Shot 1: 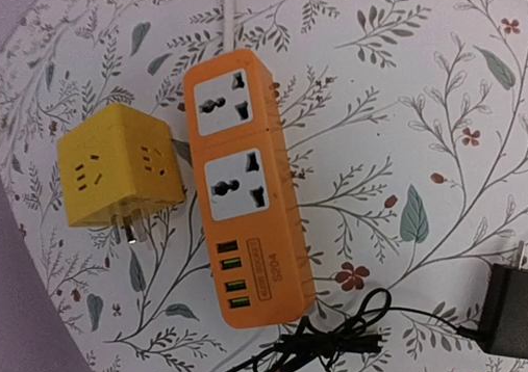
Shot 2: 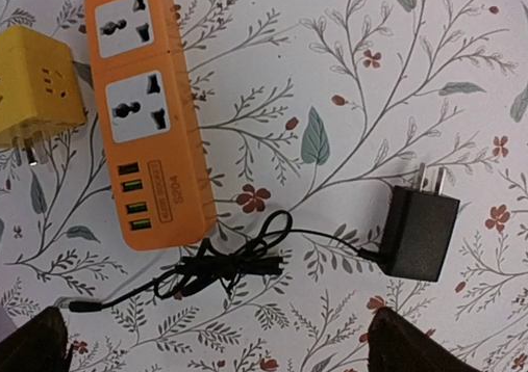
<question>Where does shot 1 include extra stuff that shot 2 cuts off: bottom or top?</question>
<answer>Top.</answer>
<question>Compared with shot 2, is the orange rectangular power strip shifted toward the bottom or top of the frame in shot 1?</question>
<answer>Bottom.</answer>
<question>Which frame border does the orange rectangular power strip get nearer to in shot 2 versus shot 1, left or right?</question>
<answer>Left.</answer>
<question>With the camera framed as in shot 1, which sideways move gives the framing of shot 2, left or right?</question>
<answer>Right.</answer>
